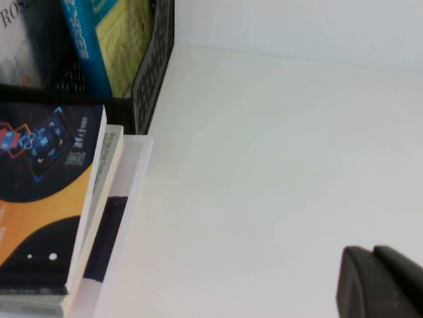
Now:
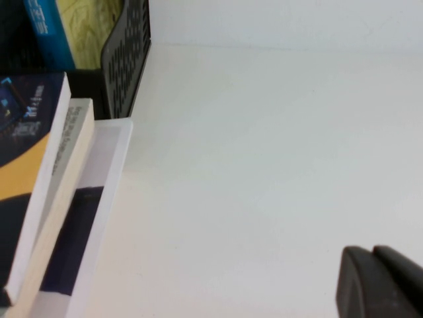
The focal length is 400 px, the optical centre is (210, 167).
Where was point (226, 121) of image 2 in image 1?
[232, 132]
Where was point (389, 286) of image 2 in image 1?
on the gripper
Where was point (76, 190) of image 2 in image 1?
[108, 198]
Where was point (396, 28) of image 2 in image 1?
[398, 49]
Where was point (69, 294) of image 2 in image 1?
[101, 281]
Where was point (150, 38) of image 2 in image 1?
[173, 40]
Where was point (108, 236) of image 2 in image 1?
[129, 230]
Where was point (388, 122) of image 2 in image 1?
[372, 143]
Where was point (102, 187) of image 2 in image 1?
[126, 197]
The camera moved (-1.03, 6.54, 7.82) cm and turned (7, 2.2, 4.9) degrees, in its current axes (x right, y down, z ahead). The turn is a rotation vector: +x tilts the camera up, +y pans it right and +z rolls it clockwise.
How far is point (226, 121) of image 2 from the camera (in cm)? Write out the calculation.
In image 1: (232, 132)
Lens distortion: small
Without the rotation = (232, 132) rotated by (-7, -2.2, -4.9) degrees = (216, 180)
Disparity in y = 180 - 121 = 59 px
Pixels from centre = 180 - 167 = 13 px
Depth = (focal length * move down - pixels from centre * move ahead) / disparity = (400 * 6.54 - 13 * 7.82) / 59 = (2616 - 101.66) / 59 = 2514.34 / 59 = 42.6 cm
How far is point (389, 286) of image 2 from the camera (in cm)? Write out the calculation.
In image 1: it moves with the camera, so can't triangulate
Depth ~ 9.0 cm
